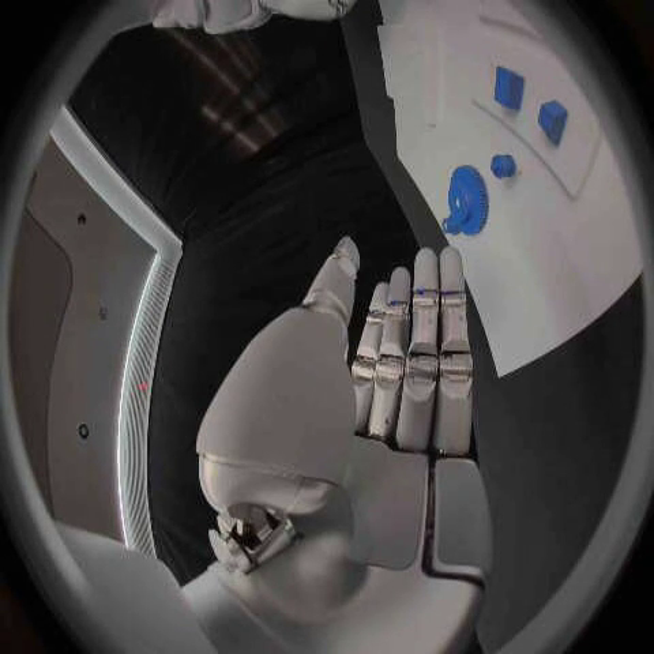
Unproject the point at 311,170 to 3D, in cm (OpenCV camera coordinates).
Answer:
(-11.7, -78.3, 99.8)

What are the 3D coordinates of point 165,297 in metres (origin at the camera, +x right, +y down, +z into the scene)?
(-1.380, -0.203, 1.184)

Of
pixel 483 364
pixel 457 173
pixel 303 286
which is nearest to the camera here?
pixel 457 173

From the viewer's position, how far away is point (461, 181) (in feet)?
0.450

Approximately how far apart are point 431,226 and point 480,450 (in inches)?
13.18

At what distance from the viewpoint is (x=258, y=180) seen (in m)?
1.076

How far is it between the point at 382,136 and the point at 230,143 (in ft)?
3.353

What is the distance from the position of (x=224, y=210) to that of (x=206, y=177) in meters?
0.261

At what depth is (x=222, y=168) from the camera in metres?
0.942

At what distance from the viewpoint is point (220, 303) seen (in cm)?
98.5

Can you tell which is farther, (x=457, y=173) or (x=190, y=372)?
(x=190, y=372)

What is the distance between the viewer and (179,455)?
34.61 inches

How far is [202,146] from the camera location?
0.757 m

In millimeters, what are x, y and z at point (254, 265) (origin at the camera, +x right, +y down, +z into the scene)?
(-424, -281, 961)

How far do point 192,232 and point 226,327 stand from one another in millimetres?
945

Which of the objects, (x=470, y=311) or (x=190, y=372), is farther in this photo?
(x=190, y=372)

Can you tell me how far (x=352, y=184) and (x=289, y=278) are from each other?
21.07 inches

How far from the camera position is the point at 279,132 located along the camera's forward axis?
2.805ft

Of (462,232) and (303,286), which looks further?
(303,286)

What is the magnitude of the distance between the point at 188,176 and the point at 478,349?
1627mm

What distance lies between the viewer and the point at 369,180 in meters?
0.867

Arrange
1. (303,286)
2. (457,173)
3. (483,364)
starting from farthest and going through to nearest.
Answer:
(303,286), (483,364), (457,173)

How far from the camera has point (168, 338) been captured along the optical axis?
1.105 meters
